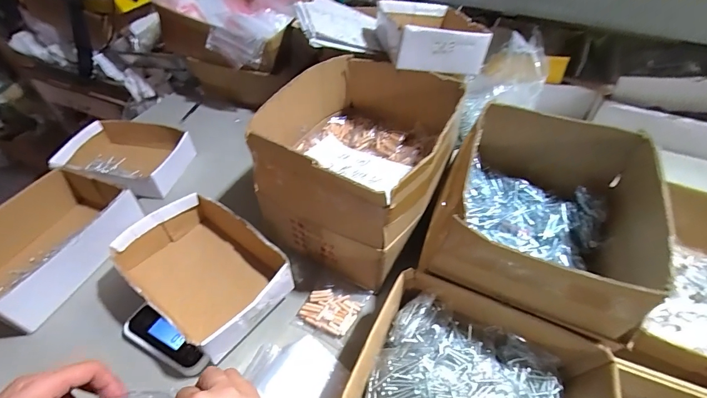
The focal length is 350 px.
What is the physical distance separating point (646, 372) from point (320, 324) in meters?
0.425

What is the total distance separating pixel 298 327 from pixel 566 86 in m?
0.862

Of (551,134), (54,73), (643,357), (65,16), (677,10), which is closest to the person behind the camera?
(643,357)

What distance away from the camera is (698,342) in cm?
52.5

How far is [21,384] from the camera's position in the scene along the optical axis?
0.313 metres

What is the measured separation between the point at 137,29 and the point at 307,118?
790mm

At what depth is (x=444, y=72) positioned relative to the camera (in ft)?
2.065

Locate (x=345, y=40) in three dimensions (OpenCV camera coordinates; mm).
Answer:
(-16, -324, 714)

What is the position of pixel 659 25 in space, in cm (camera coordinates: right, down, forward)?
(65.4, -37.0, 74.8)

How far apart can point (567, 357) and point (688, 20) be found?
0.760 meters

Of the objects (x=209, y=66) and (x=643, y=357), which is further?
(x=209, y=66)

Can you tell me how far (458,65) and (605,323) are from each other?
455mm

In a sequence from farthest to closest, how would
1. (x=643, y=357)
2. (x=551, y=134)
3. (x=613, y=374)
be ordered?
(x=551, y=134)
(x=643, y=357)
(x=613, y=374)

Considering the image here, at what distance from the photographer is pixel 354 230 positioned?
1.658 feet

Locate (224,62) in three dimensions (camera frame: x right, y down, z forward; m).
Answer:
(-0.321, -0.339, 0.870)

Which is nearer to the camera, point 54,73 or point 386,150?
point 386,150

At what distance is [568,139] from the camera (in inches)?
23.12

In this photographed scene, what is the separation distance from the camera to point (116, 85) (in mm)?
1093

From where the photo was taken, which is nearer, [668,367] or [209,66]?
[668,367]

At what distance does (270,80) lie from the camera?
87.9cm

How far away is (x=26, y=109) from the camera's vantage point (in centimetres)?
198.7

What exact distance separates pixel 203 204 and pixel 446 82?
478mm

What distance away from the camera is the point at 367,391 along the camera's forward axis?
16.88 inches
